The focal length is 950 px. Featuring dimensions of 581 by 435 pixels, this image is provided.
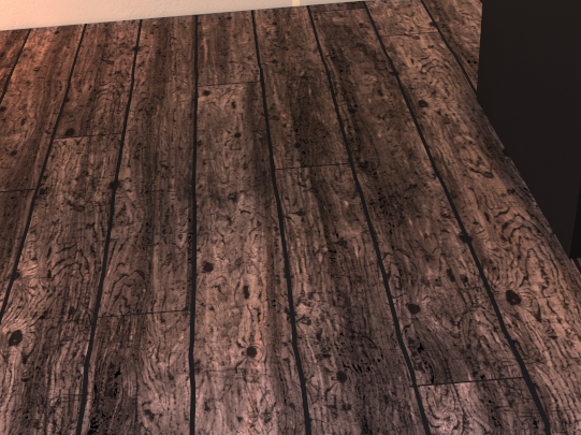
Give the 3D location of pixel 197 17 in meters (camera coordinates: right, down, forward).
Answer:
(-0.36, -0.76, 3.60)

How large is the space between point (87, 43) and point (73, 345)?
1739mm

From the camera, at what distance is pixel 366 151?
103 inches

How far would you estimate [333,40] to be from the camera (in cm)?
333

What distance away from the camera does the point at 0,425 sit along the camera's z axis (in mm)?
1793

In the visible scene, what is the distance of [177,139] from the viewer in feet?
9.01

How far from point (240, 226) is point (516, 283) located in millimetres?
672

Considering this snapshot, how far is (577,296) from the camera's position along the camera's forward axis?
2033mm

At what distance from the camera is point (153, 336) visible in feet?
6.53

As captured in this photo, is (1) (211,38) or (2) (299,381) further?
(1) (211,38)

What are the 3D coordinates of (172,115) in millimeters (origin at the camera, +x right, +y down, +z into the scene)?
(-360, -311, 2883)

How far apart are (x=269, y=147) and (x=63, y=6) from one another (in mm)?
1347

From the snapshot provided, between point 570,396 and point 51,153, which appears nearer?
point 570,396

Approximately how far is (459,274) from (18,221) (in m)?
1.11

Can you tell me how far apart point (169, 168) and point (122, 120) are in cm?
36

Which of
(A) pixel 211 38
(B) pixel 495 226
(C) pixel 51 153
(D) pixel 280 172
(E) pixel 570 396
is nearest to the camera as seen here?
(E) pixel 570 396

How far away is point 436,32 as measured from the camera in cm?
333

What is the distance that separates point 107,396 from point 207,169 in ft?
2.93

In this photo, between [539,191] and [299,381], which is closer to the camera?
[299,381]

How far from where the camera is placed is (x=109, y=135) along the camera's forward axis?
110 inches

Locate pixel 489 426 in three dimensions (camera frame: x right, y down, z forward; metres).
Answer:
(0.36, 0.38, 1.73)

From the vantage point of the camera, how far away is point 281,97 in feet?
9.68

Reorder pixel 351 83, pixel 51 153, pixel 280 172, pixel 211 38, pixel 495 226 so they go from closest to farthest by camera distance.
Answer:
1. pixel 495 226
2. pixel 280 172
3. pixel 51 153
4. pixel 351 83
5. pixel 211 38
